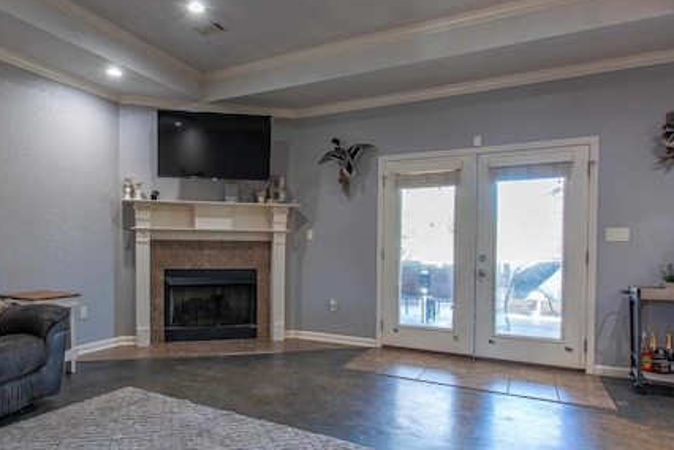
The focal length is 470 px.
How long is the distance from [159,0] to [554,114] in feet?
11.5

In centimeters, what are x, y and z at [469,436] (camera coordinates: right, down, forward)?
(76, 124, 281)

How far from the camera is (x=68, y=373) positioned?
365 centimetres

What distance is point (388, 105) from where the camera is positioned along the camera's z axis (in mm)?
5175

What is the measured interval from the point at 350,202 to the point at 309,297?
3.95ft

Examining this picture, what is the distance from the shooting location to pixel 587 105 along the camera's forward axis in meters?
4.49

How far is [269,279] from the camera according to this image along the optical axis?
5.45 meters

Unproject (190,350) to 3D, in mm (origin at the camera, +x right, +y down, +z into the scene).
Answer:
(-1499, 1286, 4575)

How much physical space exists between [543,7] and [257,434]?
143 inches

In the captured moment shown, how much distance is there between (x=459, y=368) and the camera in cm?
435

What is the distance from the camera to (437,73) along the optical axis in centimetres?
450

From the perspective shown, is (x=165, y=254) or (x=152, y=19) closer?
(x=152, y=19)

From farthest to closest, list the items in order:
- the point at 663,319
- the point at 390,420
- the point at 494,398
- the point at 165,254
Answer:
the point at 165,254 > the point at 663,319 > the point at 494,398 > the point at 390,420

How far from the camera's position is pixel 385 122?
5.21 meters

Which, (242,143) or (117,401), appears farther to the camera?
(242,143)

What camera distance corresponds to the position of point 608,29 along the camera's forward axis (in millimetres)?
3756

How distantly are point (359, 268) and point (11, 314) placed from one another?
3.41 meters

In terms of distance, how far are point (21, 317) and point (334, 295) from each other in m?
3.26

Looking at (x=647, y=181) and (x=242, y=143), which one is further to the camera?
(x=242, y=143)

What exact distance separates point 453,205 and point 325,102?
1.76 m

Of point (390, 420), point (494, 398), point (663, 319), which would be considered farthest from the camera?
point (663, 319)

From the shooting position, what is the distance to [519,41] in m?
3.90

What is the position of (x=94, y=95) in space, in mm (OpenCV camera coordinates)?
(-2457, -1303, 4552)
